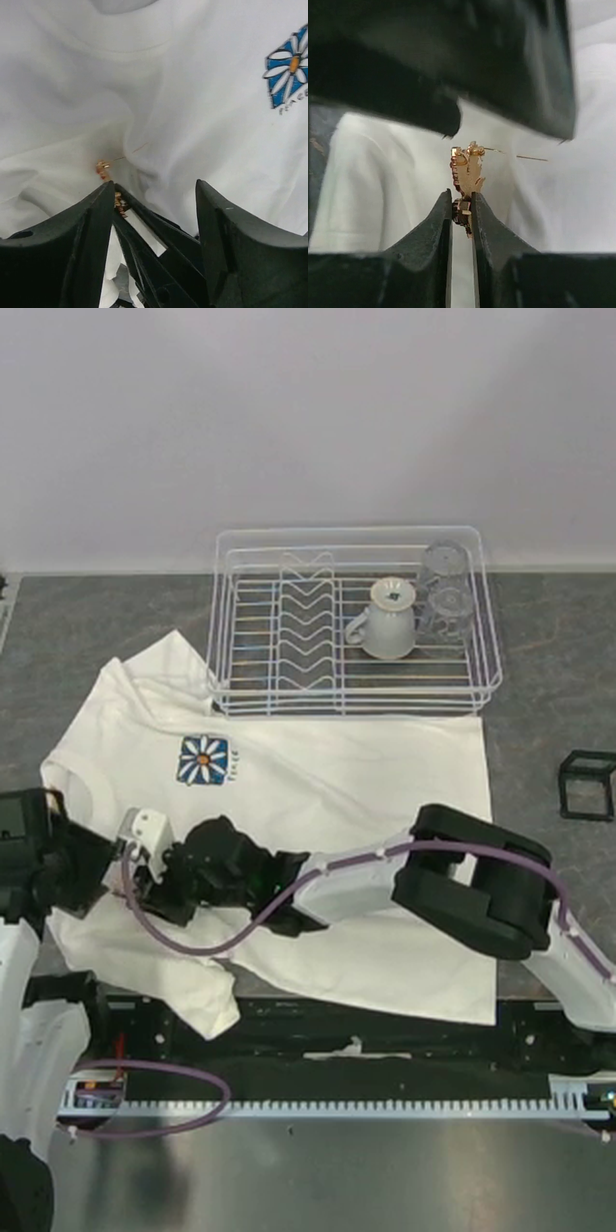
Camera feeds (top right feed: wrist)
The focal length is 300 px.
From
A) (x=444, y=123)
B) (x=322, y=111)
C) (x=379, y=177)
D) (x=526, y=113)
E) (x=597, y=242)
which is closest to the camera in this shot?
(x=526, y=113)

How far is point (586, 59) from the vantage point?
189 millimetres

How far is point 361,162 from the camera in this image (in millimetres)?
172

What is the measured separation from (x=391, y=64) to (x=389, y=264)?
8.0 cm

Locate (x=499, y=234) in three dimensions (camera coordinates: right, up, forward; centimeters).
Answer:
(1.2, -2.5, 9.1)

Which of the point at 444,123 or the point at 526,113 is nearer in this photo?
the point at 526,113

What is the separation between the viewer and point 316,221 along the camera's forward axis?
18.2cm

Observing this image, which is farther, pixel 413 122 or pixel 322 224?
pixel 322 224

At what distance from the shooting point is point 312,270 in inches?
1.30

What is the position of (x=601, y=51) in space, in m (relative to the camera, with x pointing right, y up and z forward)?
(0.091, 0.067, 0.190)

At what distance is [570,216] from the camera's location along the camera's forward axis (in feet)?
0.526

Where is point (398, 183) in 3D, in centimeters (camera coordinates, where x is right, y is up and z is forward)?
(-4.0, -1.8, 18.5)

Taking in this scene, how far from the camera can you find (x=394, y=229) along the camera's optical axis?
176 mm

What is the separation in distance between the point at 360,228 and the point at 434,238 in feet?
0.301

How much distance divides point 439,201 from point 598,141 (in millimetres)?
106

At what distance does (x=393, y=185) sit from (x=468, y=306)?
83 mm

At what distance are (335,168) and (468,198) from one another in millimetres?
86

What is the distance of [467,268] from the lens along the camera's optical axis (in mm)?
160

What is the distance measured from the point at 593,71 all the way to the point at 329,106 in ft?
0.521

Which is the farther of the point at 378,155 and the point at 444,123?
the point at 378,155

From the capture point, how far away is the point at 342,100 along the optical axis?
9.1 cm

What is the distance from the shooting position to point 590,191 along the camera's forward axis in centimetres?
16.7

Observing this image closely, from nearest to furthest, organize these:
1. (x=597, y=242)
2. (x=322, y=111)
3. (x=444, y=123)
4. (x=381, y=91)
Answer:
(x=381, y=91)
(x=444, y=123)
(x=597, y=242)
(x=322, y=111)
